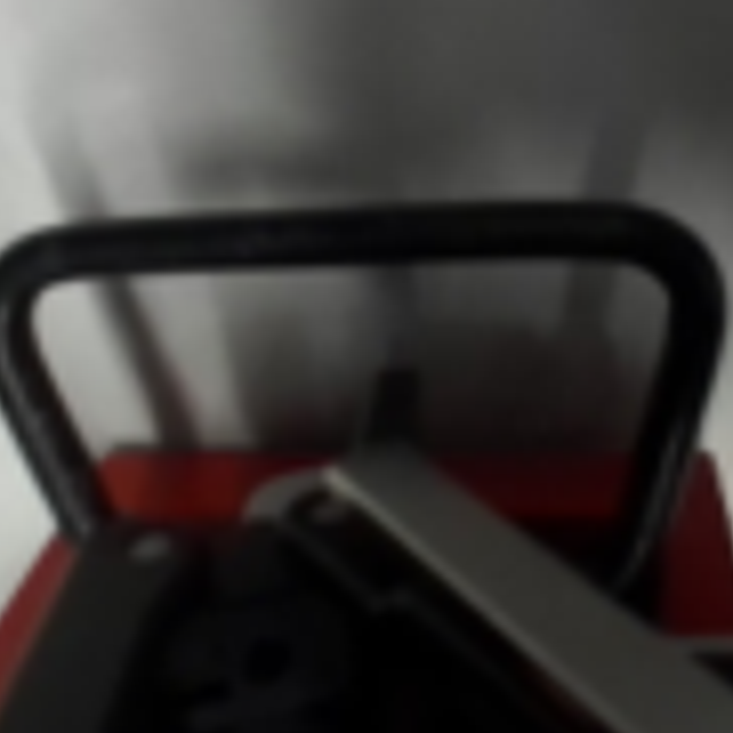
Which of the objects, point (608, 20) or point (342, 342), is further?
point (342, 342)

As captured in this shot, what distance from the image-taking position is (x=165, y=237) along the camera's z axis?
0.446 ft

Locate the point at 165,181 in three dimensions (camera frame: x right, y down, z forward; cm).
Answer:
(-3.4, -3.2, 17.0)

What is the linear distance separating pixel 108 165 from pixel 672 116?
9.5 cm

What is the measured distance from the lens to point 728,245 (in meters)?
0.163

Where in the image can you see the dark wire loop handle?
(334, 253)

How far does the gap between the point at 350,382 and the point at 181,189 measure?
0.158 ft

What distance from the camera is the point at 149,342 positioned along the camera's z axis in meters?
0.190

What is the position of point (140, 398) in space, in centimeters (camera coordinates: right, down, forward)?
(-4.3, 0.6, 19.8)

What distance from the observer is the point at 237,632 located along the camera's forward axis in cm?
10.5

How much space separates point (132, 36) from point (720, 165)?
0.098m

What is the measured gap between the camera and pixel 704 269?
124 mm

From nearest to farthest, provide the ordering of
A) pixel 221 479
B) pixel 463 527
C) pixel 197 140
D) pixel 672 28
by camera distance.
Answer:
1. pixel 463 527
2. pixel 672 28
3. pixel 197 140
4. pixel 221 479

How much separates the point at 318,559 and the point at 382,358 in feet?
0.267

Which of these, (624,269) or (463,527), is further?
(624,269)

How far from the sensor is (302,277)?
17.7cm

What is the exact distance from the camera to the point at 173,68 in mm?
159

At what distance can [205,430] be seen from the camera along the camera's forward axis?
20.0 centimetres
